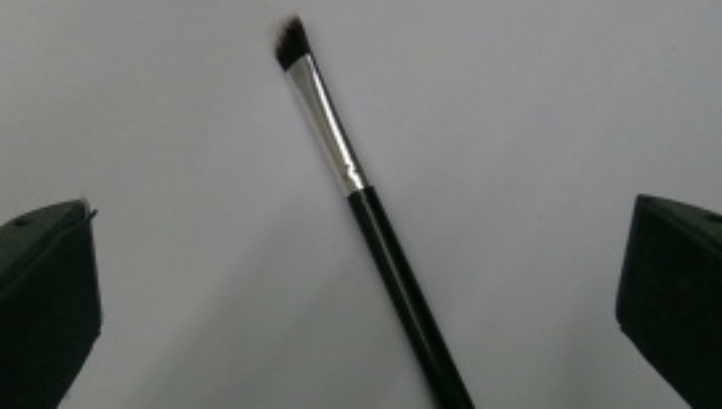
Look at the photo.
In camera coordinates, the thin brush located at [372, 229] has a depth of 6 in.
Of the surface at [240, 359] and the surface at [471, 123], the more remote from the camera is the surface at [471, 123].
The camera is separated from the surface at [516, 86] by 6 in.
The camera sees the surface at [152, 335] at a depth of 5 in.
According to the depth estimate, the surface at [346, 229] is 6 in from the camera.
